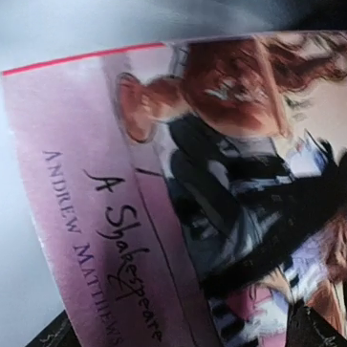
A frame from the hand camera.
Quick sanity check: is the paperback book seen at (254, 190) closer than 1.2 inches to the end effector tips? Answer: Nope
